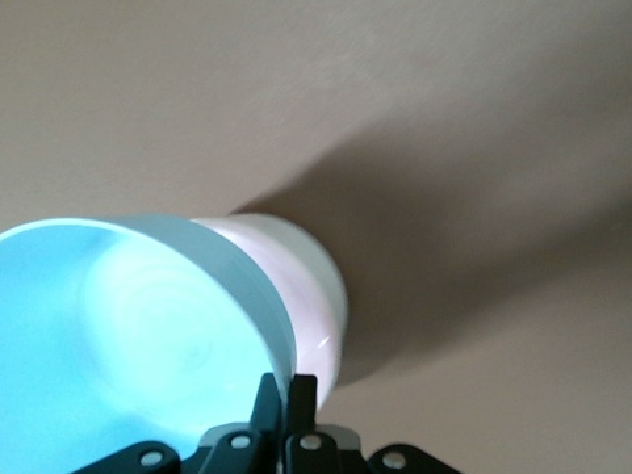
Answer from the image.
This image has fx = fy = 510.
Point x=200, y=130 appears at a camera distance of 0.283 m.
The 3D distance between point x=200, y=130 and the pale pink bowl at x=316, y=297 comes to 0.116 m.
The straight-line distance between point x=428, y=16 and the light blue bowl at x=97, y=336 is 0.192 m.
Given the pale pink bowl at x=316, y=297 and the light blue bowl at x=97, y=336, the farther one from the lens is the pale pink bowl.
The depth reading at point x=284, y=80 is 0.253 m.
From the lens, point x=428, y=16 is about 0.217 m away.
